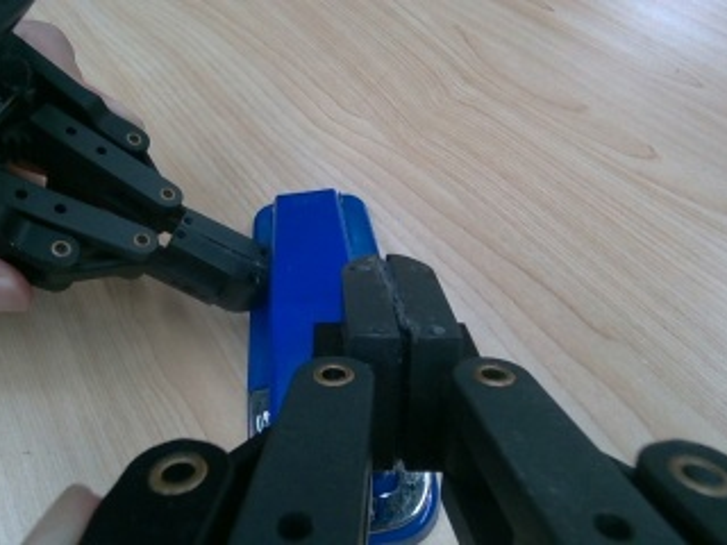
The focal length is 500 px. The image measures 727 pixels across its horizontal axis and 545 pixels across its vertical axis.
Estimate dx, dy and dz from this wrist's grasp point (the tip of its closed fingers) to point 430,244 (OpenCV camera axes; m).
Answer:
(0.024, -0.019, 0.099)

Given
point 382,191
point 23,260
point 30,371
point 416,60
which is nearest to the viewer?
point 23,260

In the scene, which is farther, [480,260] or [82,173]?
[480,260]

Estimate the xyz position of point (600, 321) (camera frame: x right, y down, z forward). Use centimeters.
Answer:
(9.0, 1.8, 19.0)

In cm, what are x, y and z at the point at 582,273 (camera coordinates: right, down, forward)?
(8.8, 0.0, 20.2)

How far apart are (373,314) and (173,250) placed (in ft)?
0.304

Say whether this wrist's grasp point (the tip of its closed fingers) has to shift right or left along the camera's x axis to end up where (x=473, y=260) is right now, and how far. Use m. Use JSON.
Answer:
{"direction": "right", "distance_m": 0.041}

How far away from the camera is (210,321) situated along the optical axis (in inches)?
7.57

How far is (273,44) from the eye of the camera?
0.967 feet

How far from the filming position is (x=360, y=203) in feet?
0.690

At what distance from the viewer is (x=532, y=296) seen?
196mm

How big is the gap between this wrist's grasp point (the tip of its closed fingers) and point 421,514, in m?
0.072

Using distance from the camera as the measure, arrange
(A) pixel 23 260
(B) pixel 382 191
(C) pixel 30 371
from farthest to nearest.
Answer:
(B) pixel 382 191 > (C) pixel 30 371 > (A) pixel 23 260

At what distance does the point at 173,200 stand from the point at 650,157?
0.214 m

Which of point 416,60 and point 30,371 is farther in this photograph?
point 416,60

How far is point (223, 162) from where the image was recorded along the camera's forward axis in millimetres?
240

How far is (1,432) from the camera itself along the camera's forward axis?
0.557 ft

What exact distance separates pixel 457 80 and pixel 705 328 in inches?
6.67

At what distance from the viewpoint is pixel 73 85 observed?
149mm

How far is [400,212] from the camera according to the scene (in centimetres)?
22.1

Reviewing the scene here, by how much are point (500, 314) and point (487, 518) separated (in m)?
0.134

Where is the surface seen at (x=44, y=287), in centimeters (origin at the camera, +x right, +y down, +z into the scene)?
(-9.5, 0.4, 14.2)

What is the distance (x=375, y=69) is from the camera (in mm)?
278

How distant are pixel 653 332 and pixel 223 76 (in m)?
0.248

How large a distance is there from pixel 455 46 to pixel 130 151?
207 mm

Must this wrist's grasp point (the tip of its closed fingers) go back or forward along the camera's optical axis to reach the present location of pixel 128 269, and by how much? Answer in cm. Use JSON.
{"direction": "forward", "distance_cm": 3.7}

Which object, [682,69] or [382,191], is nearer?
[382,191]
